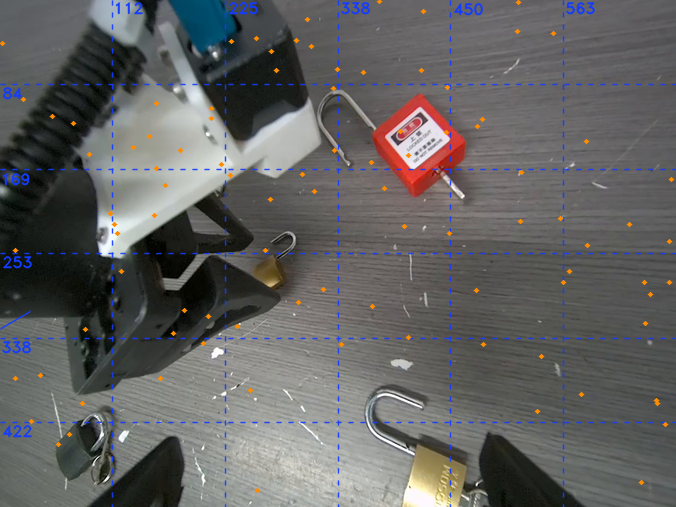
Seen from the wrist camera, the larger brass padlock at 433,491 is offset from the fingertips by 53 mm to the right.
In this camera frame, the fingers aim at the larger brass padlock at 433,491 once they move down.
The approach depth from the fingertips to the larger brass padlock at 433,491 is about 35 mm.
